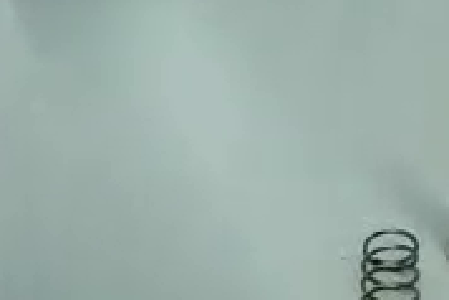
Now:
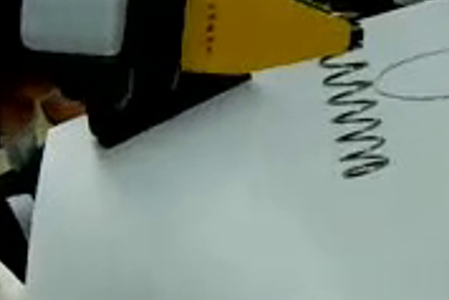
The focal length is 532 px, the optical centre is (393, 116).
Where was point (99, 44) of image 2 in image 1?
moved
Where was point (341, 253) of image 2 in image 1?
[233, 89]
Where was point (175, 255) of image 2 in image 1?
[28, 88]
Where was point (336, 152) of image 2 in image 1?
out of view
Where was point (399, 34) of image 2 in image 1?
out of view
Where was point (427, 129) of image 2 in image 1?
out of view
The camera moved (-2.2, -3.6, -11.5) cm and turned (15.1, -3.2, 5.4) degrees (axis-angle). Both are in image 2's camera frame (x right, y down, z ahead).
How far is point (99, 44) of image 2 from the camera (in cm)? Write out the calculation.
Same point in image 1: it moved, so can't triangulate
Depth by eye ≈ 13.0 cm
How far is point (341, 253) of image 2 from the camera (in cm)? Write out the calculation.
Same point in image 1: (233, 89)
Lens distortion: too large to triangulate
Depth by eye ≈ 33.9 cm
